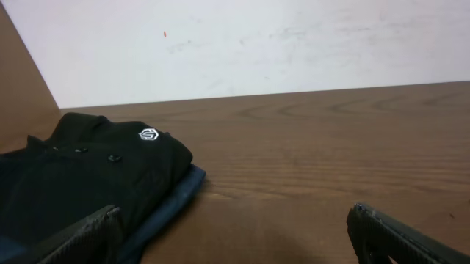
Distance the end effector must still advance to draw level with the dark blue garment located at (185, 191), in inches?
Roughly 5.9 in.
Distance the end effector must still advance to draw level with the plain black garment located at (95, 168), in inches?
Roughly 4.7 in.
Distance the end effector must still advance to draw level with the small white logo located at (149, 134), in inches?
Roughly 7.0 in.
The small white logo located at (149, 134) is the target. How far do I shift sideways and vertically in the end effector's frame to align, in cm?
Left by 10.2 cm, down by 5.3 cm.
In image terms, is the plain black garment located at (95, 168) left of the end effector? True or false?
True.
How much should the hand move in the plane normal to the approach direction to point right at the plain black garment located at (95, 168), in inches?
Left by 5.3 in, down by 2.3 in.
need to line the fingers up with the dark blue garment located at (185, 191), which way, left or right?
Left.
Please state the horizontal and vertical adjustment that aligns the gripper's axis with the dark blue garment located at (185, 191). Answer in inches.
Left by 2.4 in, down by 4.5 in.
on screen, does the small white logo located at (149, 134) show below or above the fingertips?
Above.
